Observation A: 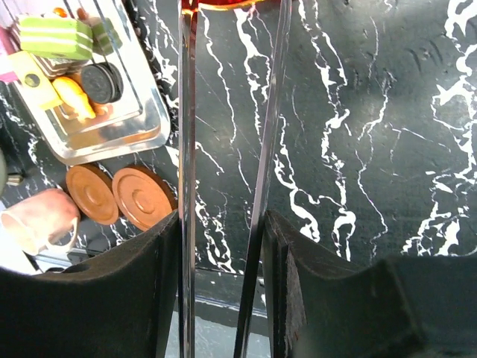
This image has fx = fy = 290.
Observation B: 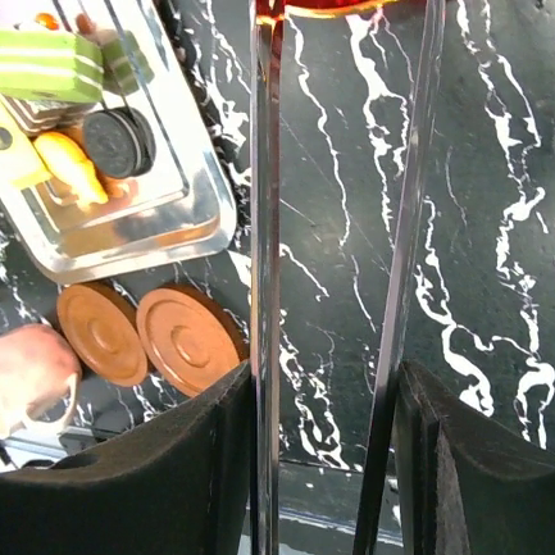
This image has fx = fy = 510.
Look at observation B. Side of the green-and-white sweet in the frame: left.
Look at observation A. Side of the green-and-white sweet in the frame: left.
